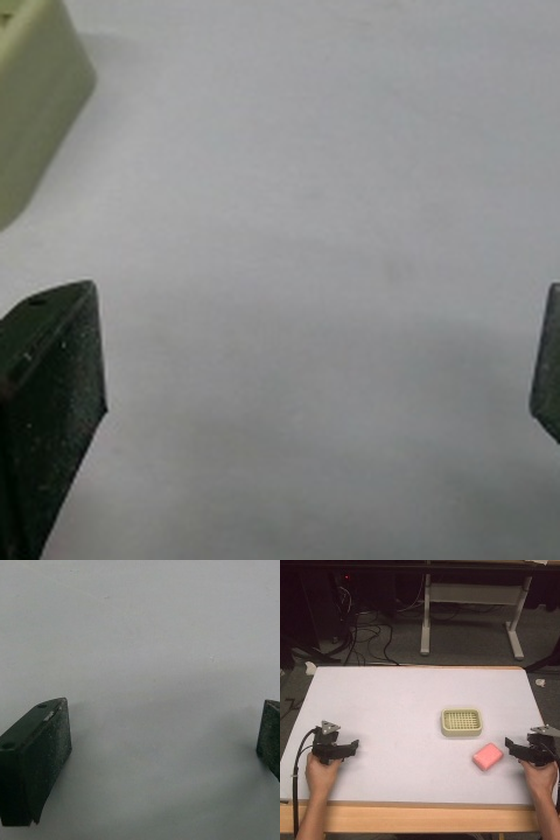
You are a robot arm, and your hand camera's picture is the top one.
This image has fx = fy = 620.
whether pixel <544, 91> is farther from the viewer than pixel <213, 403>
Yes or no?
yes

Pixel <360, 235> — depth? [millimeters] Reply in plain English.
Its depth is about 152 millimetres.

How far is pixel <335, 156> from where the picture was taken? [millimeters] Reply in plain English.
It's 169 millimetres away.

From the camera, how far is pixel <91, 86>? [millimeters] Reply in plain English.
Pixel <91, 86> sits about 194 millimetres away.

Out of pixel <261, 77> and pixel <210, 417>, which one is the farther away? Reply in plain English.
Pixel <261, 77>, I'd say.

